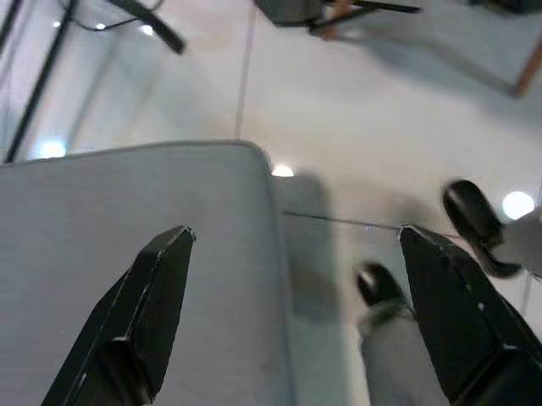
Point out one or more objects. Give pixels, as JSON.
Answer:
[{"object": "glossy pale tiled floor", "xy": [356, 109]}]

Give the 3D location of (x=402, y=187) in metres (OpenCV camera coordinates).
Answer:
(0.258, -0.028, 0.693)

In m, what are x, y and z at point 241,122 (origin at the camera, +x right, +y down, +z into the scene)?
(-0.073, -0.181, 0.791)

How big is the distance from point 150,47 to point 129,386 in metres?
0.915

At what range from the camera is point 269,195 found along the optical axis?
355 millimetres

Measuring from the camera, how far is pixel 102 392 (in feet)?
0.216

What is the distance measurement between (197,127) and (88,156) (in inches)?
19.67

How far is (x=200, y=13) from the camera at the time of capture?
2.696ft

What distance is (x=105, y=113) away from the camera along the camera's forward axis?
0.860 meters

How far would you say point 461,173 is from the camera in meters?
0.672

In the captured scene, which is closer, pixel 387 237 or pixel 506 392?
pixel 506 392

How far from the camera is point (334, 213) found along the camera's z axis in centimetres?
72.0

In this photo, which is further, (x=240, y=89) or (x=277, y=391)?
(x=240, y=89)

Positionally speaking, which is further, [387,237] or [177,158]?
[387,237]

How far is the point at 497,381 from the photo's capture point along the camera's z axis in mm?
67

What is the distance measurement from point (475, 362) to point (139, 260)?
0.077m

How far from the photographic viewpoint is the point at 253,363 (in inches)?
13.11

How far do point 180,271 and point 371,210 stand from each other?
643mm
